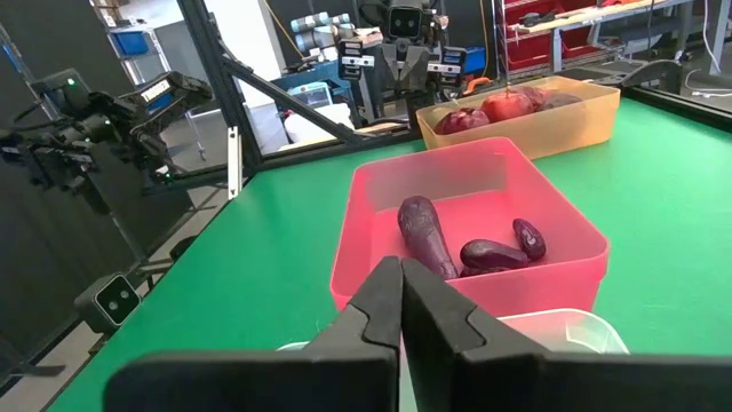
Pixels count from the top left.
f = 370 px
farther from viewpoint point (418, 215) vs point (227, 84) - Point (227, 84)
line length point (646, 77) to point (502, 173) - 42.7 cm
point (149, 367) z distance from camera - 3.4 cm
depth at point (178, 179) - 83.4 cm
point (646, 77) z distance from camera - 64.4 cm
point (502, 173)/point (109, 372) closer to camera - Point (109, 372)
